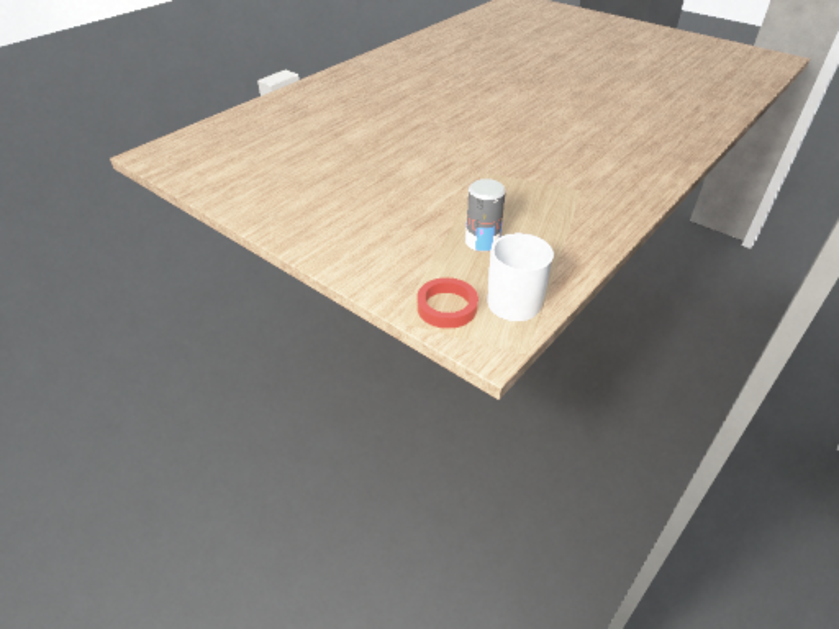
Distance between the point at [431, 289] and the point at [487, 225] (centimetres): 16.8
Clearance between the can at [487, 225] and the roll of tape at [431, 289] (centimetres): 11.6
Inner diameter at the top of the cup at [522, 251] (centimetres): 9.1
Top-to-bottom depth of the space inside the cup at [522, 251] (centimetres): 10.4
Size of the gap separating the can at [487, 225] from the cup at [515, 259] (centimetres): 9.6
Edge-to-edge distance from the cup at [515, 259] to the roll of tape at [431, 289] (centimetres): 1.9
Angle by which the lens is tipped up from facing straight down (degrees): 47
